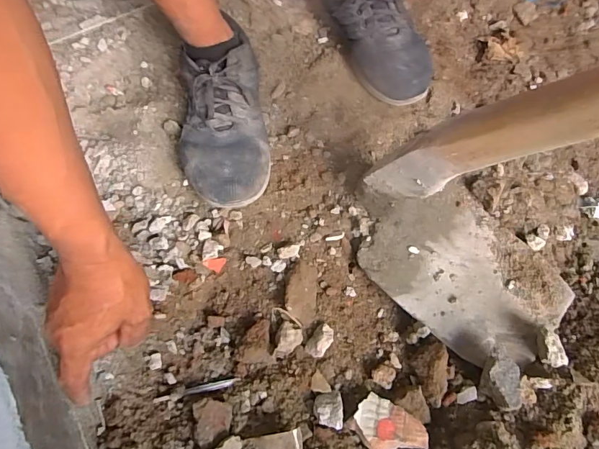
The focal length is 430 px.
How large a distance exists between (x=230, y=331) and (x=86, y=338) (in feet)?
0.518

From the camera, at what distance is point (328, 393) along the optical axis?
0.440m

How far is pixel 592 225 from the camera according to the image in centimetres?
51.4

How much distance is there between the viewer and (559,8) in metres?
0.647

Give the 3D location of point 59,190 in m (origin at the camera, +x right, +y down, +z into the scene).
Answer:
(-0.162, -0.024, 0.325)

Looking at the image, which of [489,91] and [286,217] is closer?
[286,217]

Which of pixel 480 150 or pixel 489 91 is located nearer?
pixel 480 150

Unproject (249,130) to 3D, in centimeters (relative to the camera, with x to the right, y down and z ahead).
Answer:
(-5.6, -11.3, 53.1)

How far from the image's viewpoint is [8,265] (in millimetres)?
467

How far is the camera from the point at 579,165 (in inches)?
21.39

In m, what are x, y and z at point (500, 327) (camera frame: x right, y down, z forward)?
(0.227, 0.116, 0.458)

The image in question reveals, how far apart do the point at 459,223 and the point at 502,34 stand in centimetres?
33.0

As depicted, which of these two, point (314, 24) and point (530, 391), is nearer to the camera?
point (530, 391)

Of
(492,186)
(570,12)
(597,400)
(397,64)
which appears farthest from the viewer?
(570,12)

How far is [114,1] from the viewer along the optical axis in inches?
28.35

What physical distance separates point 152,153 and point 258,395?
33.2cm

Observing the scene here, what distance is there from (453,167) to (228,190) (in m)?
0.268

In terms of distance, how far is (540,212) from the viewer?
523 millimetres

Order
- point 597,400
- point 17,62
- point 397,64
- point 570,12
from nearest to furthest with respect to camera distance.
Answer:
point 17,62 → point 597,400 → point 397,64 → point 570,12

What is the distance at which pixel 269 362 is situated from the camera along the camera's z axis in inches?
18.54

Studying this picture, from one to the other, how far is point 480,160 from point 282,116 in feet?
1.170

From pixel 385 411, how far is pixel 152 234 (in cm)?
33.2

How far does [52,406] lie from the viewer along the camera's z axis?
39.7 centimetres
